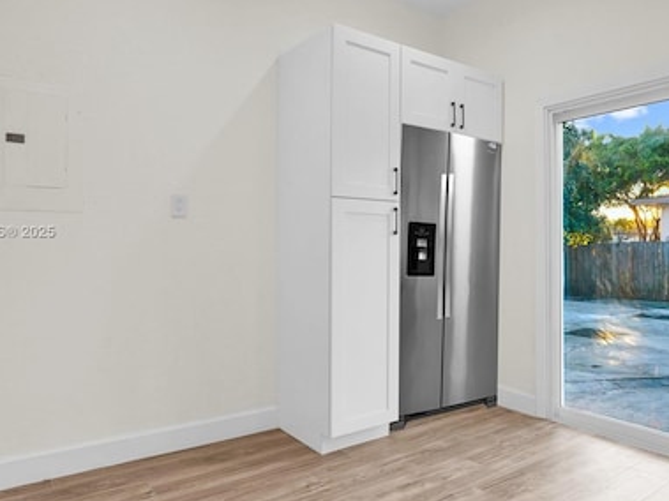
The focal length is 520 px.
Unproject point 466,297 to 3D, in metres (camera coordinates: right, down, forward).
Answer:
(0.89, 0.31, 3.41)

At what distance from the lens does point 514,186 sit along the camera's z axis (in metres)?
3.44

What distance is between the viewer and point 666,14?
2.57m

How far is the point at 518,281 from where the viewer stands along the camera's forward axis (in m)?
3.42

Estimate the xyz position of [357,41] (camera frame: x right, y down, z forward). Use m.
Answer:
(0.14, -1.17, 2.88)

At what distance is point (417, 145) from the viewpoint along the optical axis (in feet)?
10.4

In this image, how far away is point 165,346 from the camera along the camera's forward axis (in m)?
2.93

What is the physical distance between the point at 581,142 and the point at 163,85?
2.51 metres

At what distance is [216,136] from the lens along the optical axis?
10.0 feet

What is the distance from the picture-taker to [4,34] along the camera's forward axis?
2.53 meters

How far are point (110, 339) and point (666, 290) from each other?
295 cm

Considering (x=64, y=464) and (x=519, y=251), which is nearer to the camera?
(x=64, y=464)

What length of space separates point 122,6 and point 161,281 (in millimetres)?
1438

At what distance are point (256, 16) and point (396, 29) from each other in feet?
3.58

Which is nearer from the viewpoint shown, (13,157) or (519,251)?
(13,157)

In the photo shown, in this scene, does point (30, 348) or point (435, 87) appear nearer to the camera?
point (30, 348)

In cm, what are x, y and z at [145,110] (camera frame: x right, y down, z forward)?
(-98, -74, 286)

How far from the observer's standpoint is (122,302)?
2817 mm

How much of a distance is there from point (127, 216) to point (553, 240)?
251 centimetres

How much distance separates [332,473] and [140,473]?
0.92m

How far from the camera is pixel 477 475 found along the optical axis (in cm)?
247
